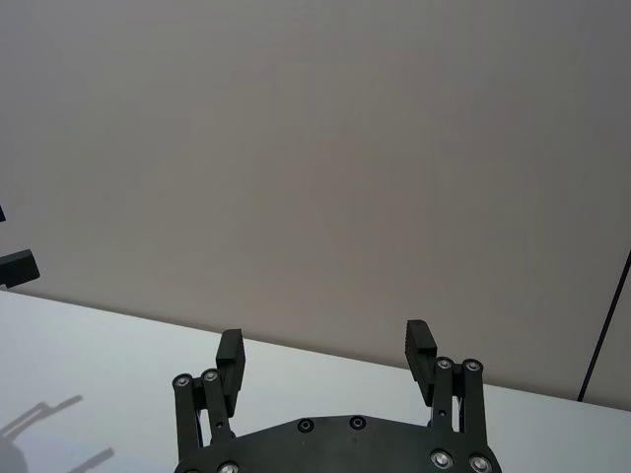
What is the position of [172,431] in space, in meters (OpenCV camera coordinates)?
(-0.137, 0.183, 0.361)

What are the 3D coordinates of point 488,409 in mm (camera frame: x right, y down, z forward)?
(180, 182, 404)

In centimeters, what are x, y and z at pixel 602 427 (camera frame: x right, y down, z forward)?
(29.0, 19.4, 39.0)

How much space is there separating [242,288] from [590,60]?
0.408 meters

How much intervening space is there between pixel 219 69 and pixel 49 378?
0.372 m

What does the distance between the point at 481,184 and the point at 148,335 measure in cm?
42.2

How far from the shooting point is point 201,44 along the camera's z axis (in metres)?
0.382

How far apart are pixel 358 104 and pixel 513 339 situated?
0.304 meters

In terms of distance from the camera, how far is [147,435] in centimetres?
35.5

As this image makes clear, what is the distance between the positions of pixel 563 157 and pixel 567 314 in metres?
0.171

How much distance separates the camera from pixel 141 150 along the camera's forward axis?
446 mm

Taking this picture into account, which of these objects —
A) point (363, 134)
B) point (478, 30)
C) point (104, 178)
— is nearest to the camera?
point (478, 30)

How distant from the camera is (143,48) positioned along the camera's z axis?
1.302ft

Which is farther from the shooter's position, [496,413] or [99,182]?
[99,182]

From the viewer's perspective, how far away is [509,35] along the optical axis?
1.032 feet

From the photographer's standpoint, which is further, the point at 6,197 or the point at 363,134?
the point at 6,197

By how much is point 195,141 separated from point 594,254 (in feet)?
1.409

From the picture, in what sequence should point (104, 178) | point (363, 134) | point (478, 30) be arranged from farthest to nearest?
point (104, 178) > point (363, 134) > point (478, 30)

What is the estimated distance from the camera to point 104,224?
0.490m

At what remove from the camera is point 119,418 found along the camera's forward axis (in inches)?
14.55

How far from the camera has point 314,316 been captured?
0.467m

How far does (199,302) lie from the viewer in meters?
0.496

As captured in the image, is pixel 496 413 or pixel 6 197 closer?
pixel 496 413
